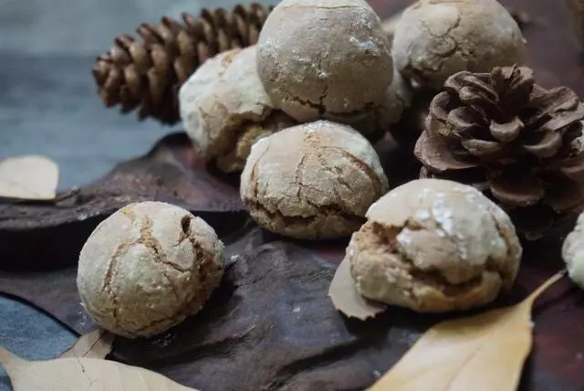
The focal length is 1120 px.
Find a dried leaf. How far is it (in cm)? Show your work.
Position in the image: (350, 295)
Opposite edges: (335, 272), (369, 317)
Size in the image = √((369 − 335)² + (317 − 272)²) = 56 px
True size ≈ 1.5 cm
Depth = focal length × true size ÷ size in the image = 1120 × 1.5 ÷ 56 = 30.0 cm
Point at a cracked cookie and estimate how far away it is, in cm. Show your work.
Position in the image: (435, 248)
Opposite edges: (348, 250), (519, 245)
Size in the image = √((519 − 348)² + (250 − 245)²) = 171 px
True size ≈ 4.4 cm
Depth = focal length × true size ÷ size in the image = 1120 × 4.4 ÷ 171 = 28.8 cm
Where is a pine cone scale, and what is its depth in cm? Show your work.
Position in the image: (516, 189)
Opposite edges: (489, 184), (544, 194)
Size in the image = √((544 − 489)² + (194 − 184)²) = 56 px
True size ≈ 1.5 cm
Depth = focal length × true size ÷ size in the image = 1120 × 1.5 ÷ 56 = 30.0 cm
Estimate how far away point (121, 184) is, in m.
0.40
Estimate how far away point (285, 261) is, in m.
0.33
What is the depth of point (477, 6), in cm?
35.4
